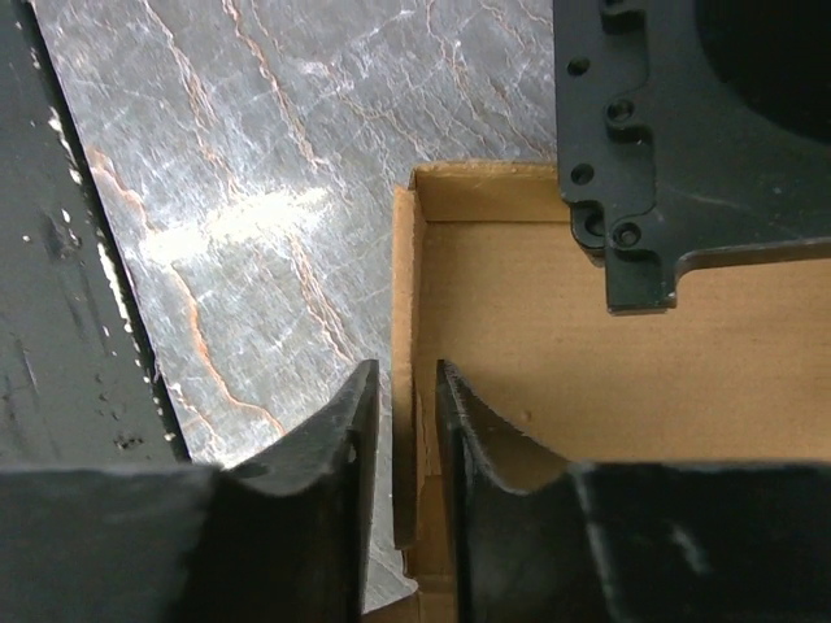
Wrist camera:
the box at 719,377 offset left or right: right 0.109 meters
